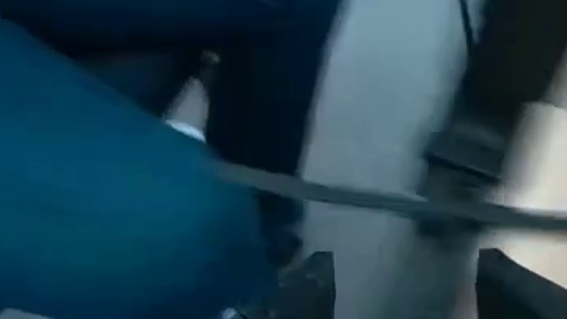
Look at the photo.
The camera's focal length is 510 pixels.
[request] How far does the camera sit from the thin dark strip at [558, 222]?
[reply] 10.8 cm
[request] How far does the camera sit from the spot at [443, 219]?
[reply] 11.6 cm
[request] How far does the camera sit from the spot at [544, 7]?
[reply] 9.5 cm
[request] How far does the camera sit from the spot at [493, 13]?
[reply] 10.1 cm
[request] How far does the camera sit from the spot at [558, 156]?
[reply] 11.8 cm
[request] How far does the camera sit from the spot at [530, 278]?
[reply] 8.4 cm
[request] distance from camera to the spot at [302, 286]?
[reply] 8.4 cm
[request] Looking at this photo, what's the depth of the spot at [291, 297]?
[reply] 8.0 cm
